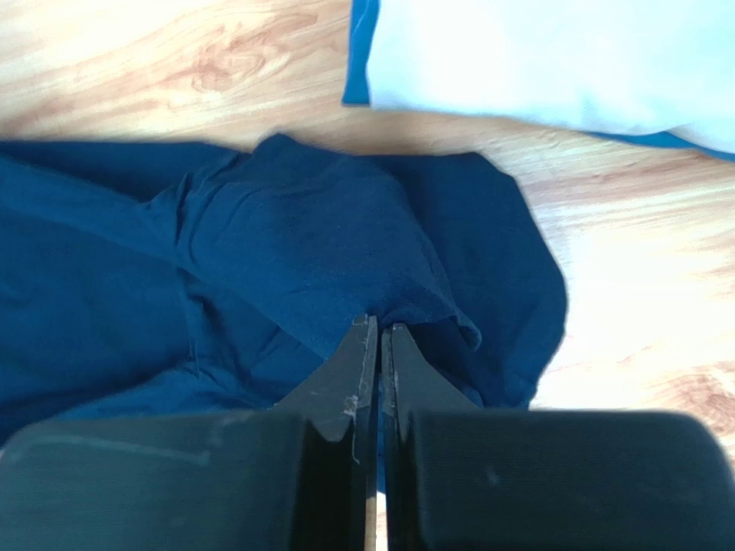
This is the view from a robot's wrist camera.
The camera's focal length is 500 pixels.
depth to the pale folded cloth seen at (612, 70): 20.2 cm.
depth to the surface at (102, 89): 30.1 cm.
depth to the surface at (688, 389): 28.1 cm.
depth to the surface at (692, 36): 19.7 cm.
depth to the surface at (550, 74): 20.7 cm.
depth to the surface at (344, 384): 9.4 cm.
